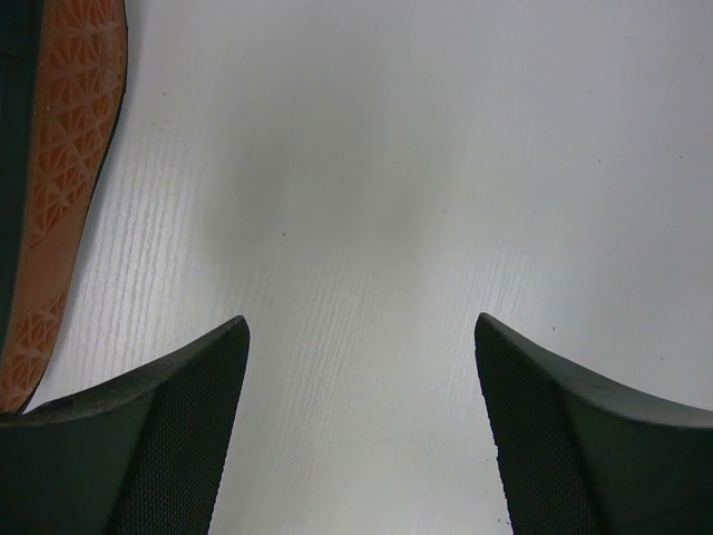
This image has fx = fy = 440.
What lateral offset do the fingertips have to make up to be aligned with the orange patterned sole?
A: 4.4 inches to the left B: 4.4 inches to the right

A: 4.4 inches to the left

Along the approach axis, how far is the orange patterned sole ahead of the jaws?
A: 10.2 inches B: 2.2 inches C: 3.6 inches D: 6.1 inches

C: 3.6 inches

